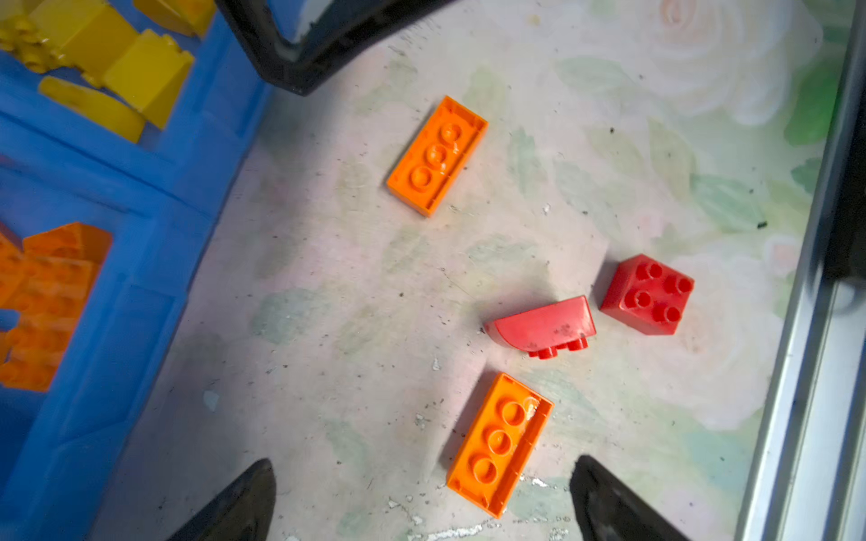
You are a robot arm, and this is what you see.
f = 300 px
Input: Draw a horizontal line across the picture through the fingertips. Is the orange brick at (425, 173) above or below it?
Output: above
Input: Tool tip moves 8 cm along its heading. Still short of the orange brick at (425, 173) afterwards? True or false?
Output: true
